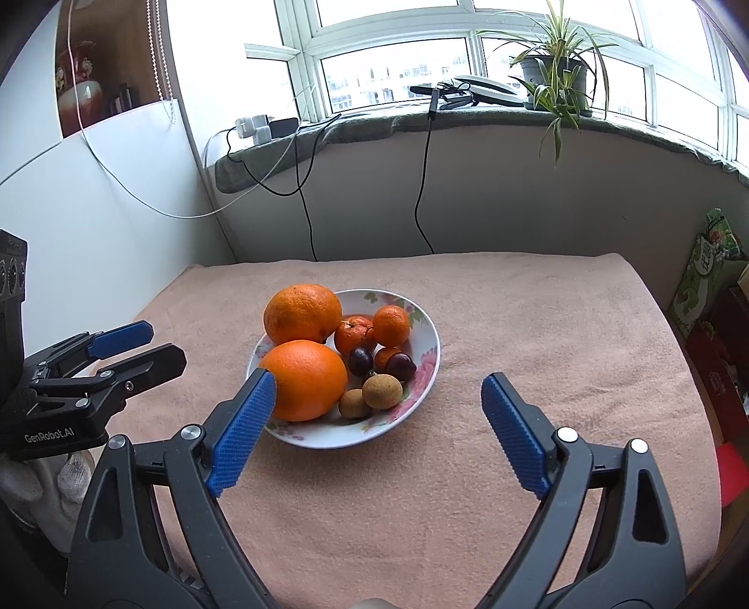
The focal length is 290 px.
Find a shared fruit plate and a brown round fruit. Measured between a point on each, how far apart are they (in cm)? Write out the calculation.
Shared fruit plate: pixel (331, 430), depth ≈ 19.8 cm
Brown round fruit: pixel (383, 389), depth ≈ 19.3 cm
Offset across the image ≈ 5.2 cm
Depth offset = 19.8 − 19.3 = 0.5 cm
Distance = √(offset across the image² + depth offset²) = √(5.2² + 0.5²) = 5.2 cm
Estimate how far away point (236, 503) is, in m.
0.17
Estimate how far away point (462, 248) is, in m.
0.51
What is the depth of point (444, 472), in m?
0.17
